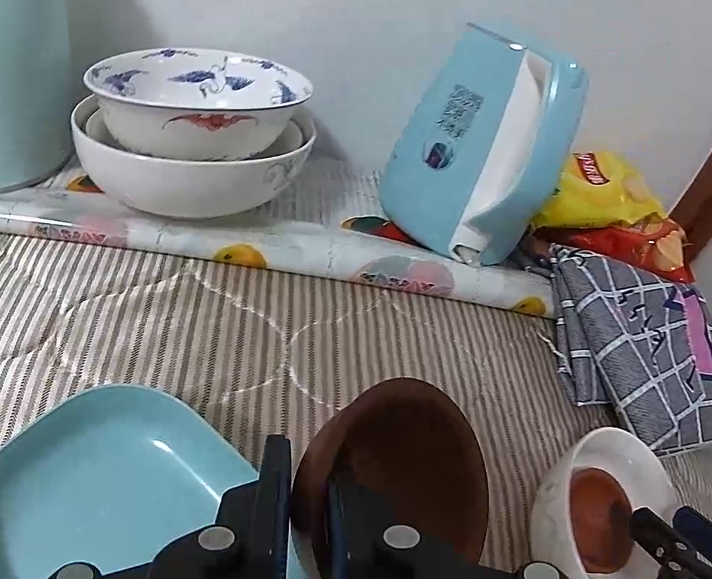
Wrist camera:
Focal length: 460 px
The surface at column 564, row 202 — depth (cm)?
43.5
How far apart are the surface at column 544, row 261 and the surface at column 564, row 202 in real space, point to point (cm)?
7.6
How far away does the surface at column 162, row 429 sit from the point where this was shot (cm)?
19.5
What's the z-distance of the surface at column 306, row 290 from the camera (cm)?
33.0
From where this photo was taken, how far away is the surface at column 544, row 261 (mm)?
415
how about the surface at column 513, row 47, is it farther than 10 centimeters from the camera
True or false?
True
